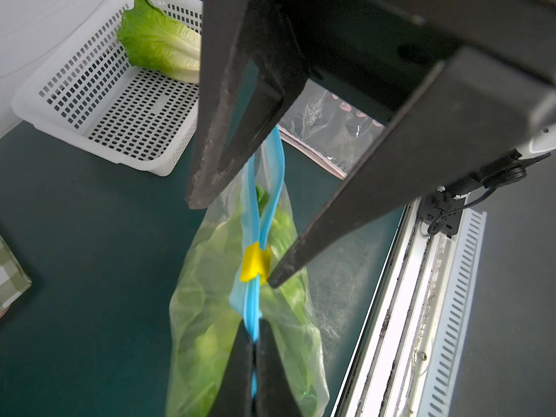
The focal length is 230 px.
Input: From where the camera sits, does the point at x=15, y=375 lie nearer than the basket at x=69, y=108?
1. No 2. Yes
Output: 2
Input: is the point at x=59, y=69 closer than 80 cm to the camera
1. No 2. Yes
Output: 2
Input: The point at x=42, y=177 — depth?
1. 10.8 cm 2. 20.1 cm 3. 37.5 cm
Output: 3
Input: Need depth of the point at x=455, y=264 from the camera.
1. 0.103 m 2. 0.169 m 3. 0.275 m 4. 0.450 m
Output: 4
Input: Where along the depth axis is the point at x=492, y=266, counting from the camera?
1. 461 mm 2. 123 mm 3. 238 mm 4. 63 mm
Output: 1
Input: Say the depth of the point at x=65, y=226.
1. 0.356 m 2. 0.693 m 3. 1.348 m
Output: 1
